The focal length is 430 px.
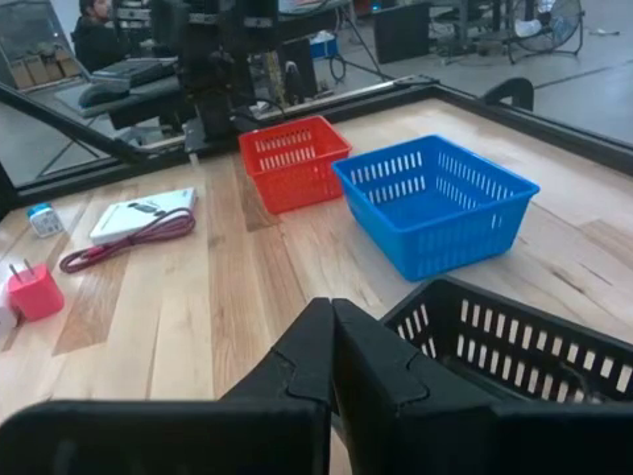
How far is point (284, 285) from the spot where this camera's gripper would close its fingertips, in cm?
25.9

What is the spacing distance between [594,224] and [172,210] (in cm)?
42.4

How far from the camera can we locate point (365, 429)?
2.92 inches

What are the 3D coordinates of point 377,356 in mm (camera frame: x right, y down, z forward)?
(10, 20, 73)

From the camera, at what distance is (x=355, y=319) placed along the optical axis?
91 mm

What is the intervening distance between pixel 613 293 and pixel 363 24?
4153mm

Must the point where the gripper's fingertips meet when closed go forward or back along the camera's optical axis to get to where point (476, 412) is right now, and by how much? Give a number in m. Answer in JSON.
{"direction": "back", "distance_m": 0.069}

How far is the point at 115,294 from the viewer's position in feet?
1.31

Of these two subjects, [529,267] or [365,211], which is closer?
[529,267]

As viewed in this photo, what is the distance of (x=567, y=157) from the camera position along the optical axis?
0.47 metres

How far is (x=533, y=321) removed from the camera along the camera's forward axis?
0.22 m

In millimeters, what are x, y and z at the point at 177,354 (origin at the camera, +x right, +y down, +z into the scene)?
(-105, 88, 316)

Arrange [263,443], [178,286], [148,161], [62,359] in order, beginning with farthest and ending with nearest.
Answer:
1. [148,161]
2. [178,286]
3. [62,359]
4. [263,443]

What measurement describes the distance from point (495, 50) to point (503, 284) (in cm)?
447.7

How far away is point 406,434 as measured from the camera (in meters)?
0.06

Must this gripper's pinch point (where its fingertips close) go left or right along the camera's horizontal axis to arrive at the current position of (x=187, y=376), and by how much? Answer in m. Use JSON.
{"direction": "left", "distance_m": 0.094}

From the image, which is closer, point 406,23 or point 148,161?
point 148,161

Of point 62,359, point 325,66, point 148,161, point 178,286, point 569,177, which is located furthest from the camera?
point 325,66

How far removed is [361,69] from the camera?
372.9 centimetres

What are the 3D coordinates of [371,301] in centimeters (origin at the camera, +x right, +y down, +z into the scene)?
(4.1, 4.9, 33.1)

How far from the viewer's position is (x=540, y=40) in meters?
3.88

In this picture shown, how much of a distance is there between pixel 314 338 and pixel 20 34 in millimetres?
4431

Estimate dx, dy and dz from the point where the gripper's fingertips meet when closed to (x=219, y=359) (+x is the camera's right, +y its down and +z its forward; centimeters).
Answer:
(-7.4, 6.9, 19.4)

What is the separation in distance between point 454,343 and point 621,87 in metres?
3.58

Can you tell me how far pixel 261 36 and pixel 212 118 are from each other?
0.659ft

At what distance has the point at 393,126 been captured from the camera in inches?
26.02
